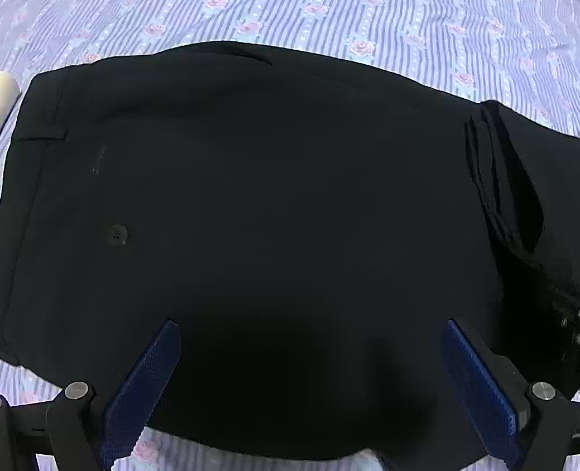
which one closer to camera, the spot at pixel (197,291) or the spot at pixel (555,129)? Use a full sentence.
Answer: Comparing how far the spot at pixel (197,291) and the spot at pixel (555,129) are from the camera, the nearer is the spot at pixel (197,291).
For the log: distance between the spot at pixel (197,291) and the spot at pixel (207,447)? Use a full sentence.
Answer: As the crow flies, the spot at pixel (197,291) to the spot at pixel (207,447) is 10.4 cm.
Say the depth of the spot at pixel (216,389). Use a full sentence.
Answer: The camera is separated from the spot at pixel (216,389) by 17.4 cm.
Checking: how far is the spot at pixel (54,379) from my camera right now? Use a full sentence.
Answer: In camera coordinates, the spot at pixel (54,379) has a depth of 16.9 cm.
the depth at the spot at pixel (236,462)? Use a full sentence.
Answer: The spot at pixel (236,462) has a depth from the camera of 18.3 cm.
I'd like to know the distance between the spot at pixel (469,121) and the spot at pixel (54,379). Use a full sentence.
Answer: A string stretched from the spot at pixel (469,121) to the spot at pixel (54,379) would measure 35.2 cm.
